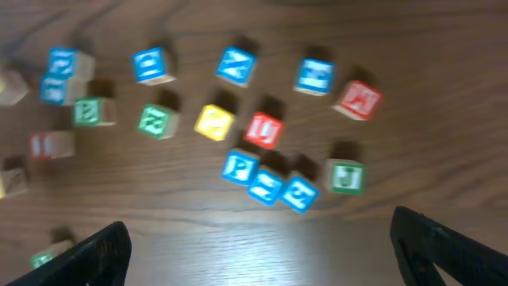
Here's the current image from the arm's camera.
Is the blue cube @ 316,72 narrow enough to fit in the gripper, which opens to 0.083m?
A. Yes
B. No
=> A
The green cube @ 157,125 is the target. Which way does the blue cube @ 316,72 have to move in the image to reach it, right or left?
A. right
B. left
=> B
Direction check: does moving the blue block @ 240,166 to the green cube @ 157,125 mean going left or right in the image?
A. left
B. right
=> A
Is the blue block @ 240,166 less broad than 0.02m?
A. Yes
B. No
=> B
To get to the blue cube @ 316,72, does the green cube @ 157,125 need to travel up or down in the frame?
A. up
B. down
=> A
Compared to the blue cube @ 316,72, which way vertically is the blue block @ 240,166 in the image, down or up?
A. down
B. up
=> A
Does the green cube @ 157,125 come in wider than 0.071m?
A. No
B. Yes
=> A
